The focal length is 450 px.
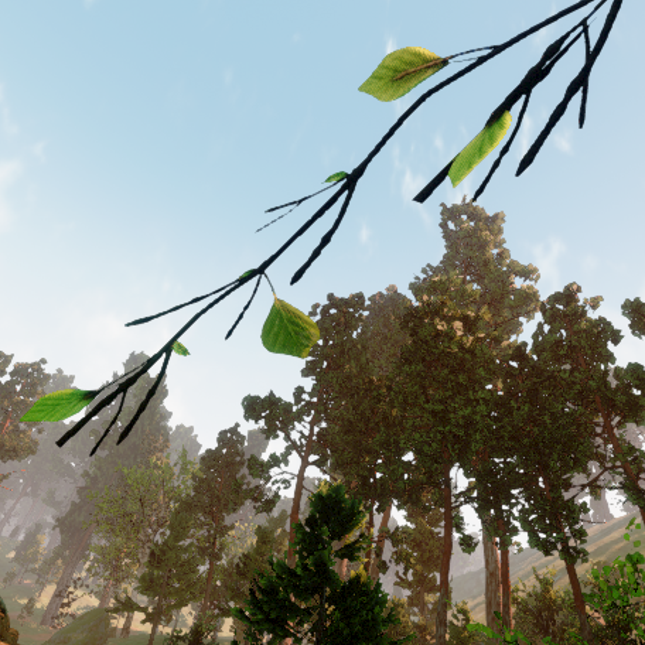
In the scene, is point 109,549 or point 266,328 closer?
point 266,328

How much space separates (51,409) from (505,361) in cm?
3598

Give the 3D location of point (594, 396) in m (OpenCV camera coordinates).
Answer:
(18.79, 5.20, 29.61)

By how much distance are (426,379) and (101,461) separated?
2675 inches

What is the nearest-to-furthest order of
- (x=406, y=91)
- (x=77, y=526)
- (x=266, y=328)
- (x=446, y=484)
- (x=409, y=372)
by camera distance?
(x=406, y=91) → (x=266, y=328) → (x=446, y=484) → (x=409, y=372) → (x=77, y=526)

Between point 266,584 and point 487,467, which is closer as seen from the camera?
point 266,584

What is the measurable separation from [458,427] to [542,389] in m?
7.00

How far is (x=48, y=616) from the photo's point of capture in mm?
69130

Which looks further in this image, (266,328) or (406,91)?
(266,328)

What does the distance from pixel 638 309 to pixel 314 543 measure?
118 feet

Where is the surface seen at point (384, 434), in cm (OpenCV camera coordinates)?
(461, 834, 3234)

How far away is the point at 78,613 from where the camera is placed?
3068 inches

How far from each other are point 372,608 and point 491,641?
119ft

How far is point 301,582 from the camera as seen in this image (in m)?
10.2

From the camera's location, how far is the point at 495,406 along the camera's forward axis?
31778 mm

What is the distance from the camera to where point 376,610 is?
973cm

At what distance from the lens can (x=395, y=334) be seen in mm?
58493

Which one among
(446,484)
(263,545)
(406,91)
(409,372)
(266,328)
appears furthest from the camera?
(263,545)

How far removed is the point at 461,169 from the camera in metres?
1.42

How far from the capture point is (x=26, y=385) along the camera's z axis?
75.0m

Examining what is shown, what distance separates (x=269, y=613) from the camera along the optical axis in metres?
10.9

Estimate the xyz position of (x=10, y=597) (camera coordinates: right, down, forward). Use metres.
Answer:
(-51.84, 46.43, 76.87)

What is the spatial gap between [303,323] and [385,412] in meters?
35.8
